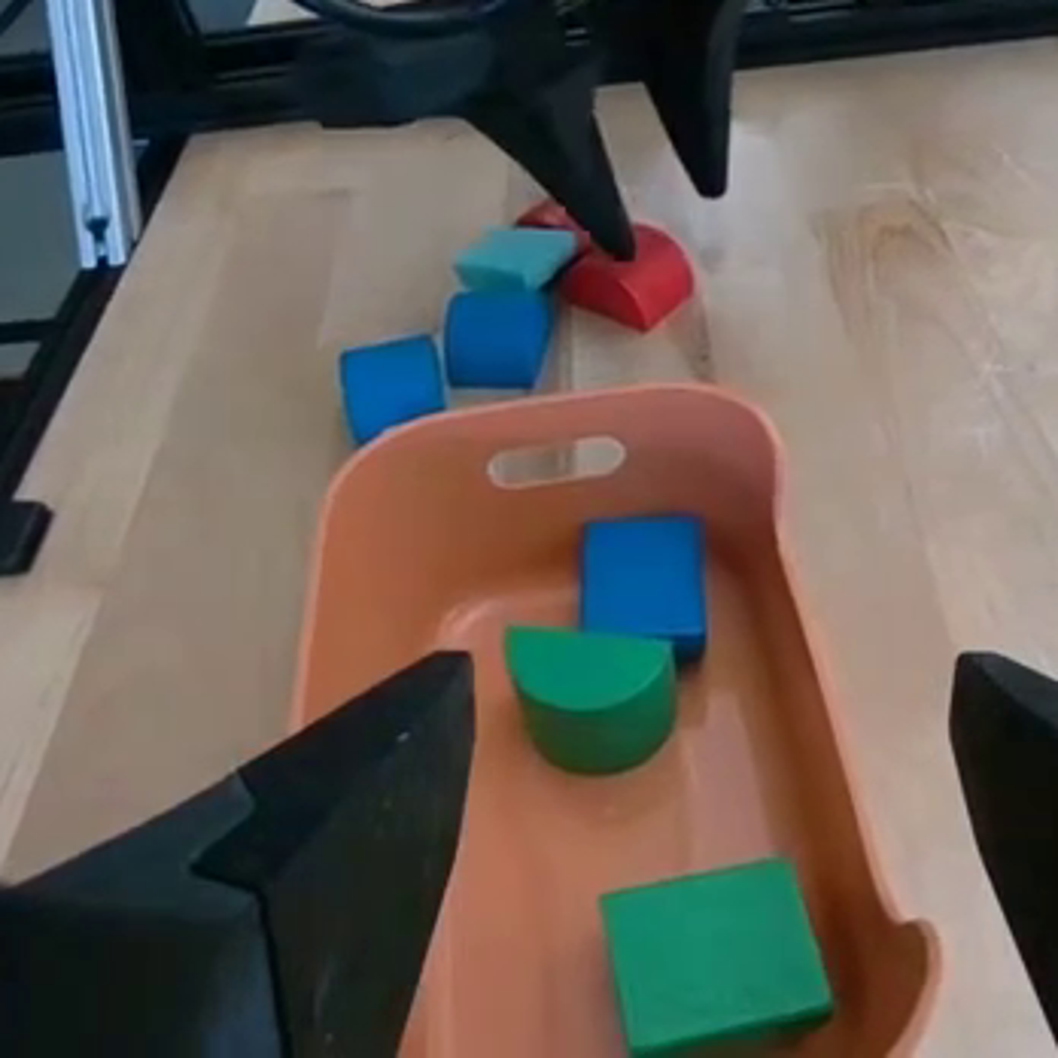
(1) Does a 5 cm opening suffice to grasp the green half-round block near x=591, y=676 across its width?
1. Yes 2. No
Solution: 1
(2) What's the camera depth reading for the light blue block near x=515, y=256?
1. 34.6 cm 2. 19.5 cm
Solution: 1
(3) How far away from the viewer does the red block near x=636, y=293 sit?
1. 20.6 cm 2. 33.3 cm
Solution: 2
